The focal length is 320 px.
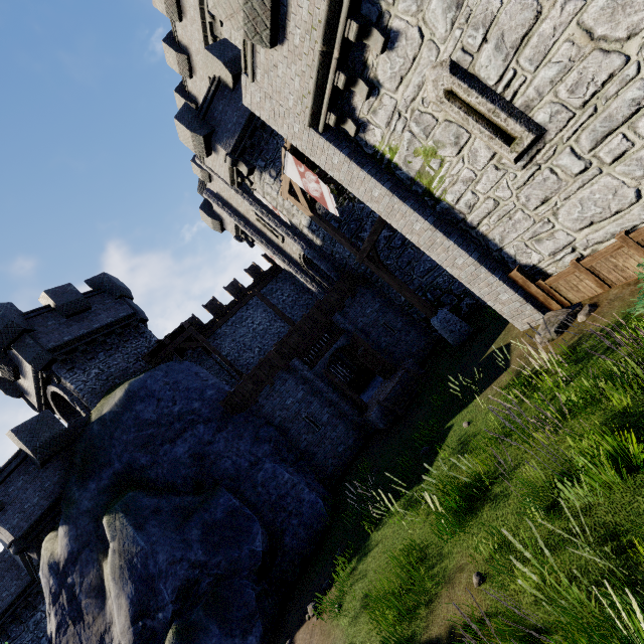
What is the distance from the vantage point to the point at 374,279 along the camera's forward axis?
1652 cm

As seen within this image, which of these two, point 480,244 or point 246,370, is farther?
point 246,370

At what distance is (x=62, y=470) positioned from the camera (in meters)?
13.4

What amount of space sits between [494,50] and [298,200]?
8.89 meters

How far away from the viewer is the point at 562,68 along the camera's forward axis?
5.29 metres

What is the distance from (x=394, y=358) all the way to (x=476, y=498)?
33.4 feet

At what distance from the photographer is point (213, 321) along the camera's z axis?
2283 centimetres

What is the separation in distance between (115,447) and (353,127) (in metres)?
14.3

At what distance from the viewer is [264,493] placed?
11234 millimetres

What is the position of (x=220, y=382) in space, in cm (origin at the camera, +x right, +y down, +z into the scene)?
(-478, 288, 1522)

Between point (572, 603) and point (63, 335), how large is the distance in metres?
20.7

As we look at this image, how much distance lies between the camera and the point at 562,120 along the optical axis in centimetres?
573

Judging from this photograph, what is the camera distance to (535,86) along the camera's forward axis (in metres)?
5.65

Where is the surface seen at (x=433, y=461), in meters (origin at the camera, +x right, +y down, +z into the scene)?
(2.74, 3.43, 7.93)

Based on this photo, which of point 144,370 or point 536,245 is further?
point 144,370

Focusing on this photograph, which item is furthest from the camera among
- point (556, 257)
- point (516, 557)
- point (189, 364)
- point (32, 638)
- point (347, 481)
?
point (32, 638)

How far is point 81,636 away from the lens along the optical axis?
9852mm

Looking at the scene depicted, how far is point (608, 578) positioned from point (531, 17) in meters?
7.67

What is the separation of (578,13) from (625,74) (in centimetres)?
116

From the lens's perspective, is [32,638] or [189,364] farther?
[32,638]

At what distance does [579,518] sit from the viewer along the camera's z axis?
4027mm

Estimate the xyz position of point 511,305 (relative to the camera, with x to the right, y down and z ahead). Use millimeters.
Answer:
(5127, -449, 8703)

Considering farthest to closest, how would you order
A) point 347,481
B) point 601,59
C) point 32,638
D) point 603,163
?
point 32,638 > point 347,481 > point 603,163 > point 601,59
